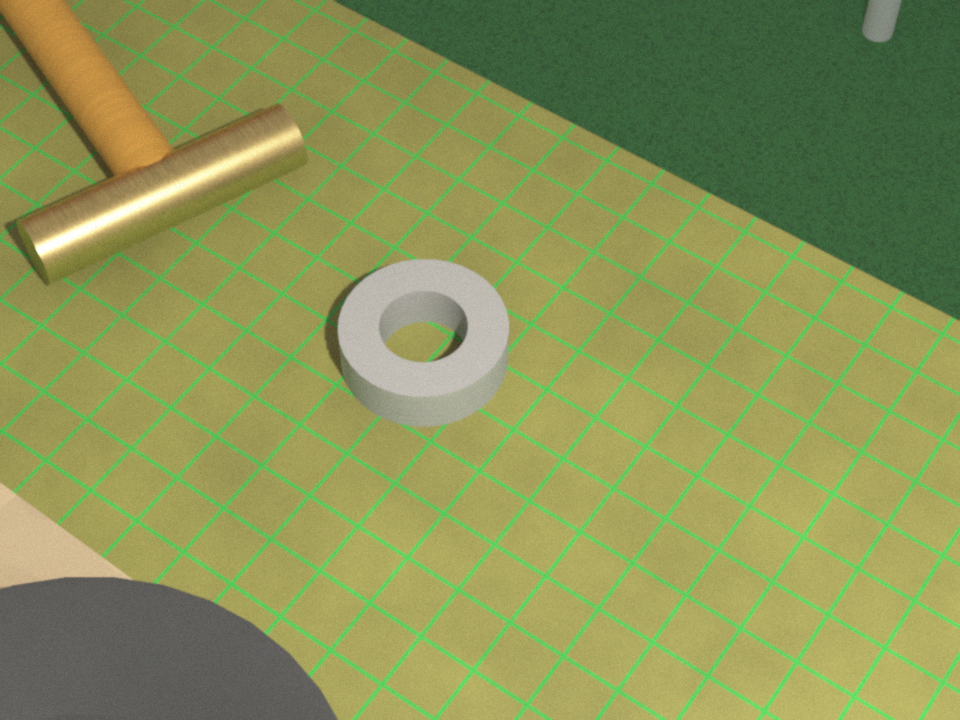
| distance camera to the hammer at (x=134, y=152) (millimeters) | 670 |
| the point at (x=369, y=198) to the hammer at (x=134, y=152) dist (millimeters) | 92 |
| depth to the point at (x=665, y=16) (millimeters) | 1622 |
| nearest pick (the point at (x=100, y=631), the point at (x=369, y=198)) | point at (x=100, y=631) |
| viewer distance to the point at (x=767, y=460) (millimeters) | 620 |
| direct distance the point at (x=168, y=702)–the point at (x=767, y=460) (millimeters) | 222 |
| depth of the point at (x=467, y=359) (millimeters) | 622 |
